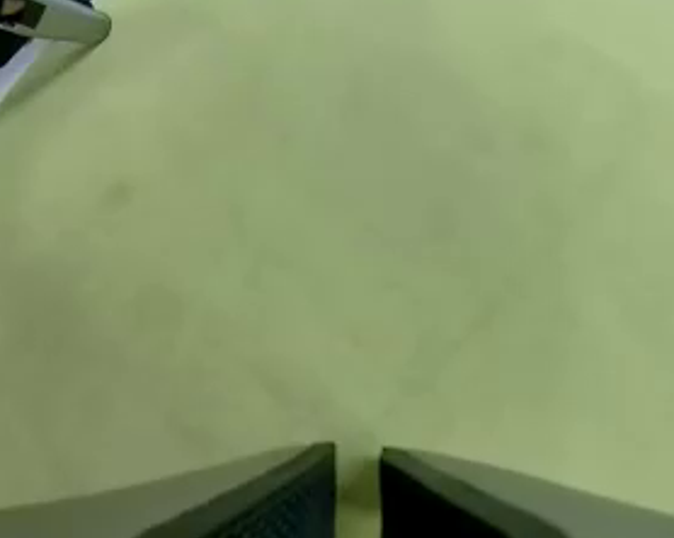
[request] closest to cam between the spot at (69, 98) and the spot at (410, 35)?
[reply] the spot at (410, 35)
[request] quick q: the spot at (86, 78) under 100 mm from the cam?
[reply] no
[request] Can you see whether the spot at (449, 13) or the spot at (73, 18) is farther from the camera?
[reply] the spot at (73, 18)
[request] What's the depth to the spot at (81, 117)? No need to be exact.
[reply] 214 mm
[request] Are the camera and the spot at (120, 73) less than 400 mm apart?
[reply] yes
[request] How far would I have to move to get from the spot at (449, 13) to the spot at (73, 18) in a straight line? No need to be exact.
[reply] 298 mm
